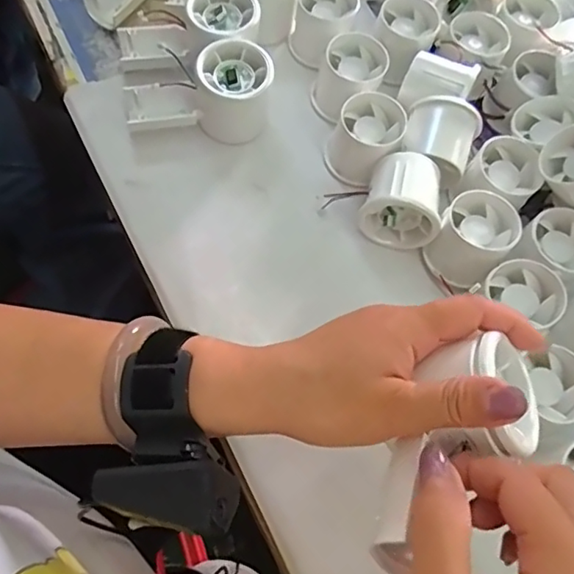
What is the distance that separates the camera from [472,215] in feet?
1.331

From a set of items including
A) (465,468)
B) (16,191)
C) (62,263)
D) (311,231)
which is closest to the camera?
(465,468)

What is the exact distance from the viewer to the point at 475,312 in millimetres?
267

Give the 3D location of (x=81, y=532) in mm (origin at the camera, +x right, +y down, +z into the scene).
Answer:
(-145, 173, 391)

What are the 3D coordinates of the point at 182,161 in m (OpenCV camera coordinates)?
(-0.084, -0.101, 0.439)

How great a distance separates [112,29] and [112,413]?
0.354 m

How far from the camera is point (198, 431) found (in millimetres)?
267

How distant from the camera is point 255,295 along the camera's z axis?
40.8 centimetres

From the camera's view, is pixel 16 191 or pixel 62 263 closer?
pixel 16 191

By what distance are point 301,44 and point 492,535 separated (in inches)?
16.08

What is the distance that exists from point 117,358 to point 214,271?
142 mm

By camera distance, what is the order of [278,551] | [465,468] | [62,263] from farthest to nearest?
[62,263]
[278,551]
[465,468]

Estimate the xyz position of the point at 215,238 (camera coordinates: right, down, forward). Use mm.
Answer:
(-54, -37, 417)

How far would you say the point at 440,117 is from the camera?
1.404ft

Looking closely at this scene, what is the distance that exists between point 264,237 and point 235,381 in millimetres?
181

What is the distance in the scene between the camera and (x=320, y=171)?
1.457 ft

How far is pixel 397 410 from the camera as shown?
24.3 cm

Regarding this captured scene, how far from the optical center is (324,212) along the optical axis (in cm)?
43.1

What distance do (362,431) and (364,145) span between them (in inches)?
9.48

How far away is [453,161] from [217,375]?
0.265 metres

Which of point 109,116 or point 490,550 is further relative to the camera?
point 109,116

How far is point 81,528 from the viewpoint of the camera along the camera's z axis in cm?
39.2

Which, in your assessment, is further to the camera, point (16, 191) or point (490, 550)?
point (16, 191)
